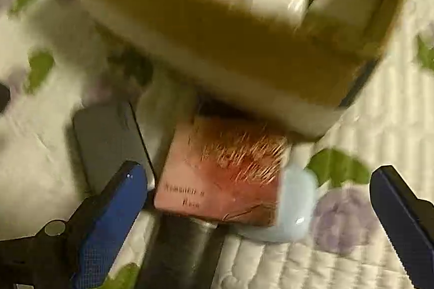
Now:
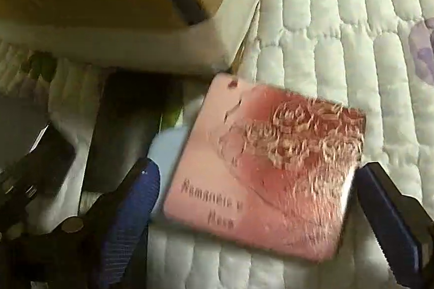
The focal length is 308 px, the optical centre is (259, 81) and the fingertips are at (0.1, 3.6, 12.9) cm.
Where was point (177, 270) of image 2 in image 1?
[244, 273]
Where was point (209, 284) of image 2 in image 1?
[270, 287]
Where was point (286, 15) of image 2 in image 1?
[364, 105]
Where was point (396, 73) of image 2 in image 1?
[427, 166]
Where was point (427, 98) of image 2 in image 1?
out of view
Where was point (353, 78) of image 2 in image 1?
[401, 162]
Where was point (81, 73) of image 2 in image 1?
[177, 90]
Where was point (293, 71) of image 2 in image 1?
[360, 147]
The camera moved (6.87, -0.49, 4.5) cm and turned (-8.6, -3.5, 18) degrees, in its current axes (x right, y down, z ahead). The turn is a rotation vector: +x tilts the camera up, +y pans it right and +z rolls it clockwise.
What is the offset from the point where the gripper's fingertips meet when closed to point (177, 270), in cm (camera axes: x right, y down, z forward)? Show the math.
Match in image 1: (244, 273)
Lens distortion: too large to triangulate
Depth ≈ 11.6 cm
Right of the camera ≈ -3.7 cm
Down from the camera ≈ 8.5 cm
From the fingertips = (right, down, depth) − fingertips = (-3.7, 8.5, 11.6) − (0.1, 3.6, 12.9) = (-3.8, 4.9, -1.3) cm
Would the fingertips close on that exact spot? no
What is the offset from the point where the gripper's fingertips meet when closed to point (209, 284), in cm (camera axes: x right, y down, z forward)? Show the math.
Match in image 1: (270, 287)
Lens distortion: too large to triangulate
Depth ≈ 11.0 cm
Right of the camera ≈ -2.1 cm
Down from the camera ≈ 8.7 cm
From the fingertips = (right, down, depth) − fingertips = (-2.1, 8.7, 11.0) − (0.1, 3.6, 12.9) = (-2.2, 5.1, -1.9) cm
Would the fingertips close on that exact spot? no
